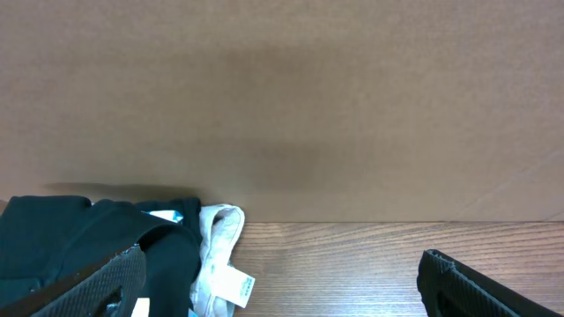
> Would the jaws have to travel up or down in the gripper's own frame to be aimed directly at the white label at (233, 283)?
For pointing at the white label at (233, 283), the required vertical shift in the gripper frame is down.
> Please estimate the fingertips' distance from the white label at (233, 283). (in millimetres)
Measured from the fingertips, the white label at (233, 283) is 301 mm away.
